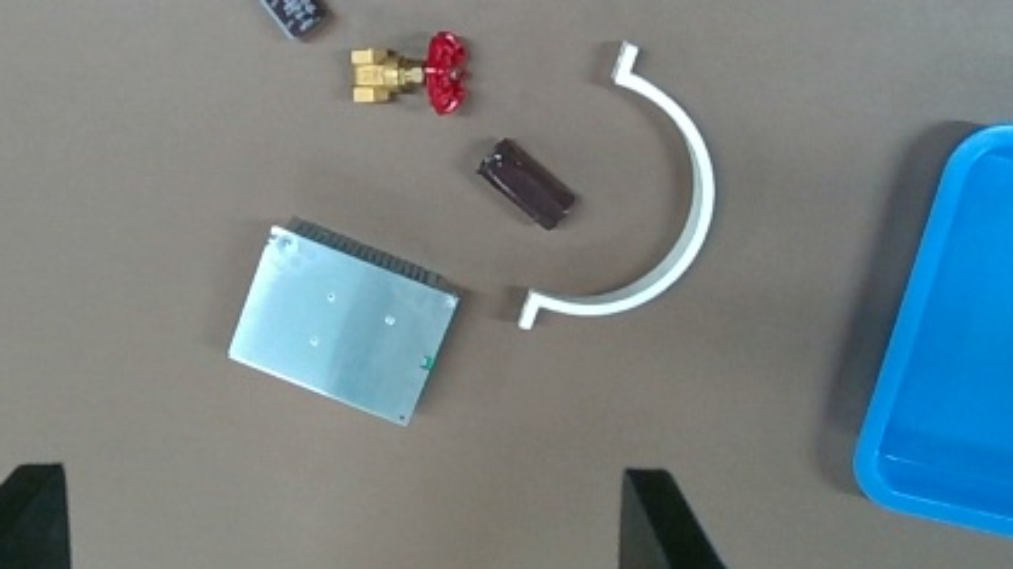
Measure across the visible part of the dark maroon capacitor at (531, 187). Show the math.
Actual span ≈ 6.1 cm
Edge pixels: (492, 153), (563, 215)
Span in the image = sqrt((563 - 492)^2 + (215 - 153)^2) = 94 px
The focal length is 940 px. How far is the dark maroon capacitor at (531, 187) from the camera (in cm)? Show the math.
Depth = focal length * actual span / span in the image = 940 * 6.1 / 94 = 61.0 cm
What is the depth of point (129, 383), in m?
0.681
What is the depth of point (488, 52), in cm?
61.8
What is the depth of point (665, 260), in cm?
63.0
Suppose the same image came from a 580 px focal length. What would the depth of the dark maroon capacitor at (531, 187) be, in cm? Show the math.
Depth = focal length * actual span / span in the image = 580 * 6.1 / 94 = 37.6 cm
